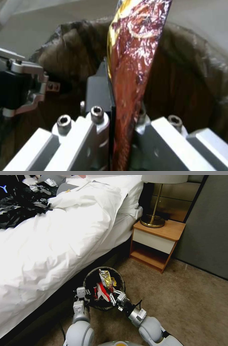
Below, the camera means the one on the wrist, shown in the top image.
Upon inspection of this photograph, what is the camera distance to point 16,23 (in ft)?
1.004

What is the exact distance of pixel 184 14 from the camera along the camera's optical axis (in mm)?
306

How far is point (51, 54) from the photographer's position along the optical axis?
20.4 centimetres

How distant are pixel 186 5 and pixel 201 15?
34 mm

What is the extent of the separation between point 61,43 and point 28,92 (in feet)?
0.209

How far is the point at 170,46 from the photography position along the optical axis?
8.94 inches

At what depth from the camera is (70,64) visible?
229 mm

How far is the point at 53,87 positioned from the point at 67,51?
44 millimetres

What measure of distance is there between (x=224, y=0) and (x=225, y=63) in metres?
0.168

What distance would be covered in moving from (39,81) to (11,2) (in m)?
0.073

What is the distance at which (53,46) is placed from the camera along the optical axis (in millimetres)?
207

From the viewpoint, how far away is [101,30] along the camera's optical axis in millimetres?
220

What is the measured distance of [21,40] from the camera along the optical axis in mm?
314

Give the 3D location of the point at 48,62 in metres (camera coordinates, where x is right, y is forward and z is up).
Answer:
(-0.085, 0.202, 0.022)

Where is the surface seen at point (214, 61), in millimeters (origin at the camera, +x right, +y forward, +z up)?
(118, 205, 22)

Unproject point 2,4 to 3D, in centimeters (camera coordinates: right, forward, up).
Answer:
(-10.5, 14.0, 5.7)

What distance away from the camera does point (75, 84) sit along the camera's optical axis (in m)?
0.254
